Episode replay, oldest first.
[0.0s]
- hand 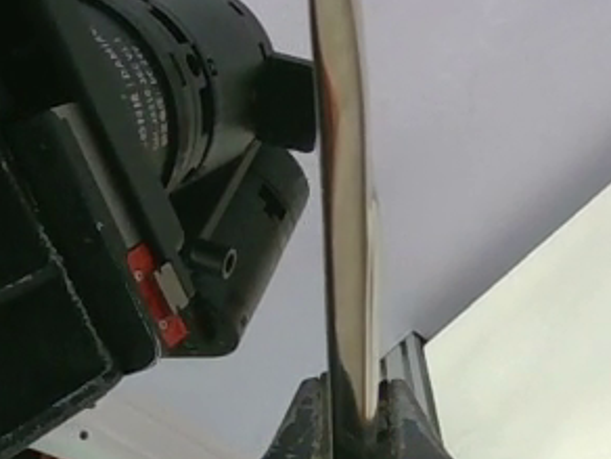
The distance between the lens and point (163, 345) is 17.0 cm.
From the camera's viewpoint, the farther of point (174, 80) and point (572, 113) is point (572, 113).
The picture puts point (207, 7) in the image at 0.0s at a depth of 24.7 cm.
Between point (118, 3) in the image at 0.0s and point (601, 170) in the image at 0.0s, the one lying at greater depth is point (601, 170) in the image at 0.0s.
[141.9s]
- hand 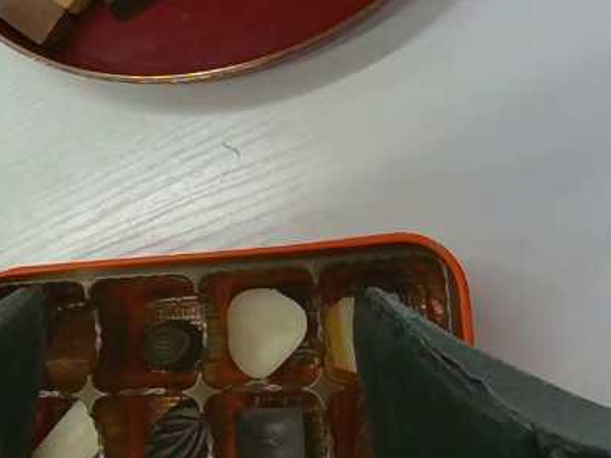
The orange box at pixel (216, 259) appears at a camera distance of 23.6 cm.
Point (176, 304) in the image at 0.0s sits 17.4 cm from the camera.
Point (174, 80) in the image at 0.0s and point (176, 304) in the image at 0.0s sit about 6.3 cm from each other.
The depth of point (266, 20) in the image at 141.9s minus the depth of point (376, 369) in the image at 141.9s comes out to 17.1 cm.
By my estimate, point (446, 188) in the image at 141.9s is 28.6 cm from the camera.
